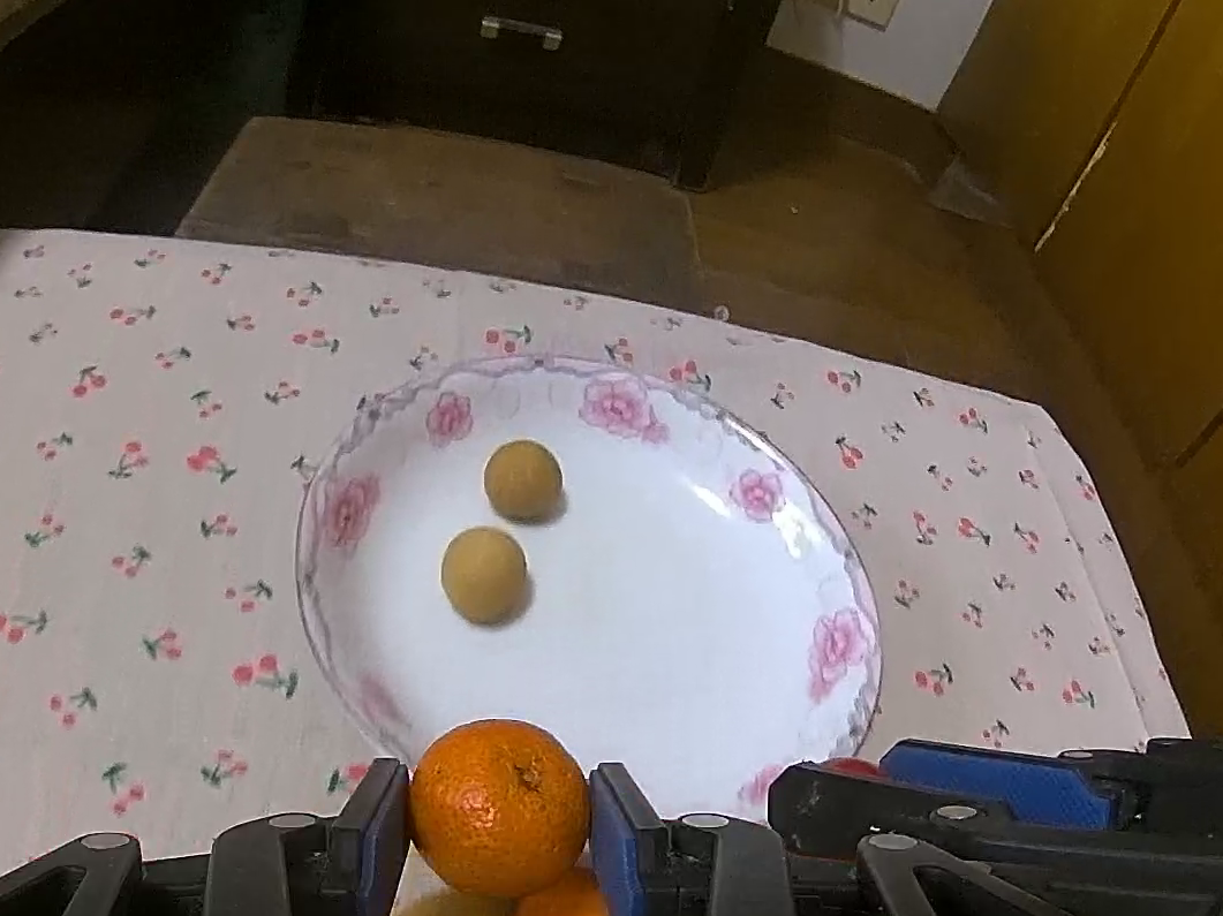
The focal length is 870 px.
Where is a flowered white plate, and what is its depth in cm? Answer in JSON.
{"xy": [695, 635], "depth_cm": 29.1}
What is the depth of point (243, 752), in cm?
24.0
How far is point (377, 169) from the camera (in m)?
0.454
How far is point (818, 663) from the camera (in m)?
0.277
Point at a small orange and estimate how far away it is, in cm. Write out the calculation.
Location: (497, 796)
Edge pixels: (499, 720), (499, 898)
Size in the image = 898 - 720 = 178 px
Actual size ≈ 3.2 cm
Distance = focal length * actual size / size in the image = 870 * 3.2 / 178 = 15.6 cm
